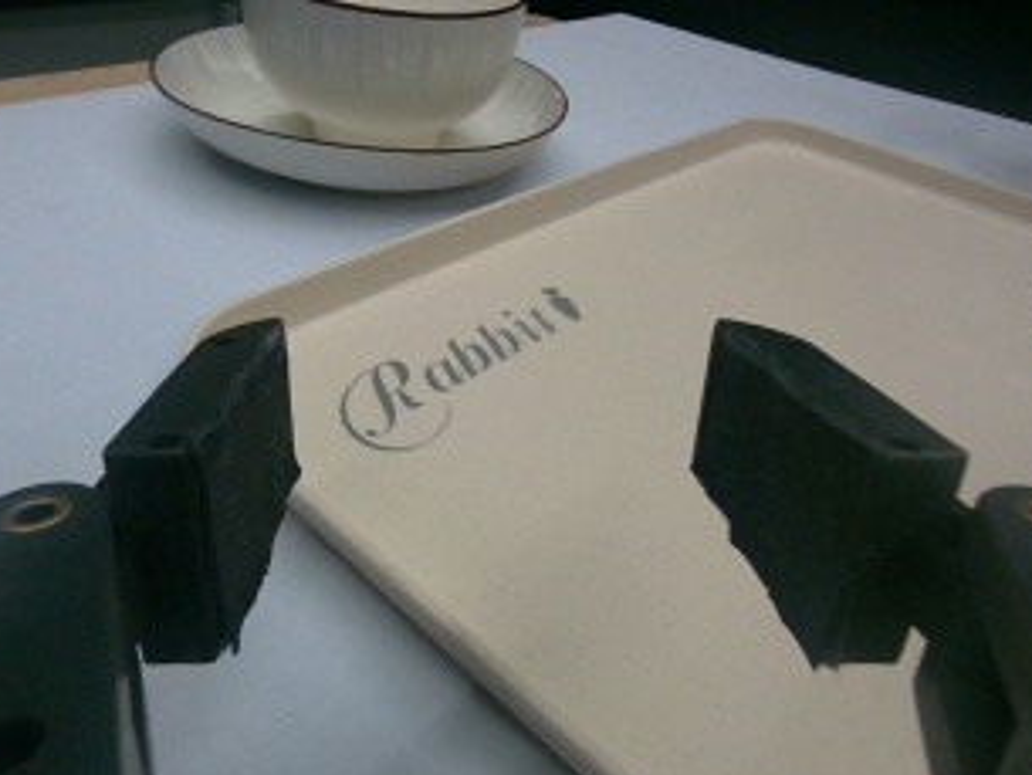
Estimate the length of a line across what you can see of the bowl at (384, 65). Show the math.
Physical size ≈ 9.5 cm
Edge pixels: (265, 72), (505, 72)
Apparent size = 505 - 265 = 240 px
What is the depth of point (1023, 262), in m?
0.319
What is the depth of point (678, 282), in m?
0.272
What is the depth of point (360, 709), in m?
0.135
